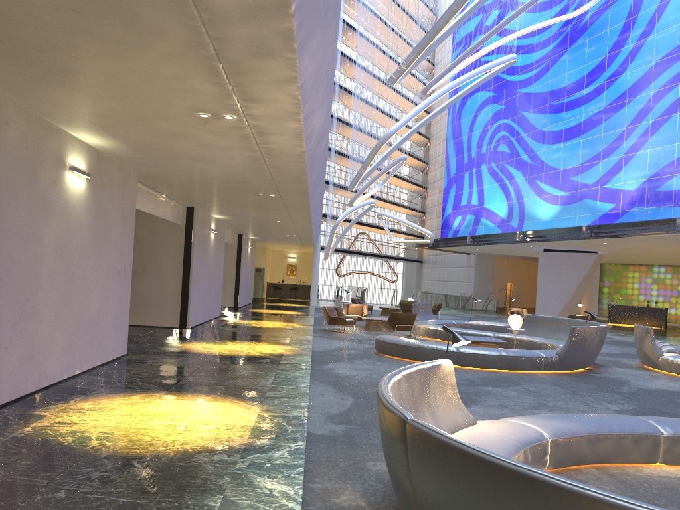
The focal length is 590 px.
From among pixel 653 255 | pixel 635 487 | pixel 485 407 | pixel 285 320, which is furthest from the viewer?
pixel 653 255

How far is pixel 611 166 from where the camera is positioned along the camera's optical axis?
1091 inches

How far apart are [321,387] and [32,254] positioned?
4378 millimetres

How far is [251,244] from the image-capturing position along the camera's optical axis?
3054cm

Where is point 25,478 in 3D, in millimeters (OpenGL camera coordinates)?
(-2433, -1574, -4554)

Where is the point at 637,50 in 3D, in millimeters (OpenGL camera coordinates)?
(13488, 10188, -26654)

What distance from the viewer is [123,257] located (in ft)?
34.8

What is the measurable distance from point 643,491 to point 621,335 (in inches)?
848

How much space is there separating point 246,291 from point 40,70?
2420 cm

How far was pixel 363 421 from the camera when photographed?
699 cm

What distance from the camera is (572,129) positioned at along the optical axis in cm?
3038

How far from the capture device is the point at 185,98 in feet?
20.1

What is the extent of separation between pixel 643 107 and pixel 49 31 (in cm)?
2734

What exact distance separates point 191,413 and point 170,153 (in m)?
4.20

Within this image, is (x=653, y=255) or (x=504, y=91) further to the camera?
(x=504, y=91)

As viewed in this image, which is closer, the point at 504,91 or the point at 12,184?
the point at 12,184

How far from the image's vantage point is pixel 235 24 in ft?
13.8

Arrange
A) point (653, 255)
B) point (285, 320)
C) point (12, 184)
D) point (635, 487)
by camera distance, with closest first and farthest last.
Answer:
point (635, 487), point (12, 184), point (285, 320), point (653, 255)

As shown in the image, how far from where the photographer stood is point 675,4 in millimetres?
24915

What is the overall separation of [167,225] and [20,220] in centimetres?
972

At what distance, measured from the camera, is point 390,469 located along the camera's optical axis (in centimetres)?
348

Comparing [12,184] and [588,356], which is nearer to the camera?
[12,184]

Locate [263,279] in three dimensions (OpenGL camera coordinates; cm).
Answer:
(-512, -32, -3929)
